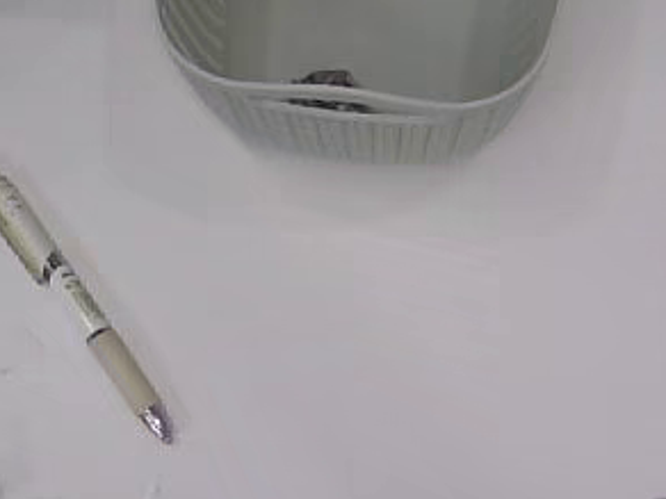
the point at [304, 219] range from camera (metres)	0.487
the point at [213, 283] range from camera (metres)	0.480
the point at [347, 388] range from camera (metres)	0.464
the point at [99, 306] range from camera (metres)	0.478
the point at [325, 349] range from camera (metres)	0.469
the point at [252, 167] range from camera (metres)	0.495
